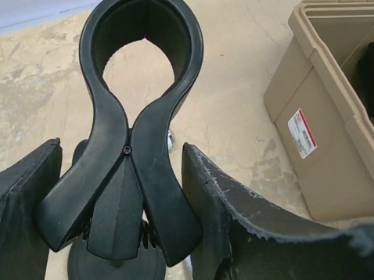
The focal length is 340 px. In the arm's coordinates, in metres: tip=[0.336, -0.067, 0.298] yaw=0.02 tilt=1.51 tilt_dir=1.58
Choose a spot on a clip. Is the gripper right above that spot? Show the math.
Clip: at (141, 54)
Going straight down, the gripper lands at: (122, 276)
Offset right in the picture ≈ 0.023 m
Offset up in the picture ≈ 0.335 m
Picture right, in the arm's axes = (cos(yaw), sin(yaw)) = (cos(0.02), sin(0.02)) = (1.000, 0.020)
Picture up, in the arm's axes = (-sin(yaw), cos(yaw)) = (-0.020, 1.000)
Move = offset right × picture right + offset up × picture up = 0.023 × (1.000, 0.020) + 0.335 × (-0.020, 1.000) = (0.016, 0.335) m
Target = tip + move = (0.336, -0.067) + (0.016, 0.335) = (0.352, 0.268) m
Length of the move = √(0.016² + 0.335²) = 0.335 m
Lined up (within 0.02 m)? 0.335 ≥ 0.02, so no
